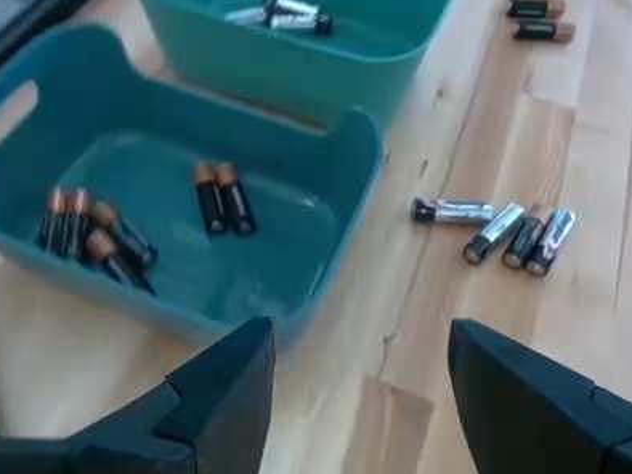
Query: Taking the silver-and-black battery near <562, 223> as the reference point, is the blue bin near <116, 132> to the right or to the left in the picture?
Result: left
Query: Determine if the silvery-grey battery near <504, 223> sits right or left of the blue bin near <116, 132> in the picture.
Result: right
Query: Considering only the vertical axis of the image, is the blue bin near <116, 132> down or up from the silver-and-black battery near <562, 223>?
Result: up
Query: To reach the silvery-grey battery near <504, 223>, which vertical direction in the picture must the blue bin near <116, 132> travel?
Result: down
